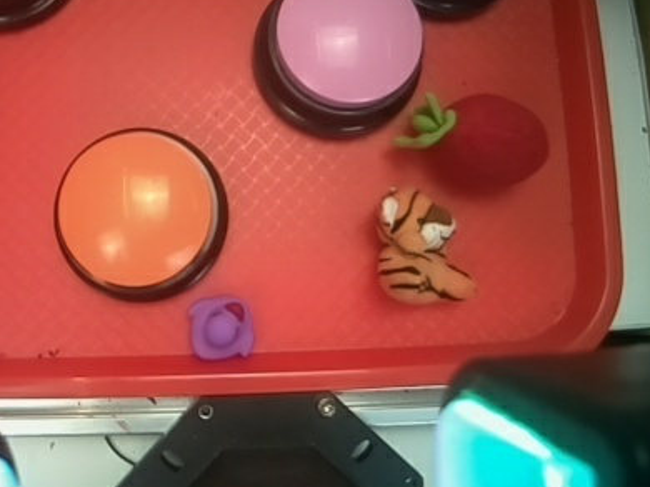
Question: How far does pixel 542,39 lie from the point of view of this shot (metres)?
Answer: I'd say 0.326 m.

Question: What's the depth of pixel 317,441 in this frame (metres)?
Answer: Estimated at 0.268 m.

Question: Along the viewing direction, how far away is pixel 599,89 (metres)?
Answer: The camera is 0.311 m from pixel 599,89.

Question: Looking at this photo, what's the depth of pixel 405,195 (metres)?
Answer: 0.273 m or so.

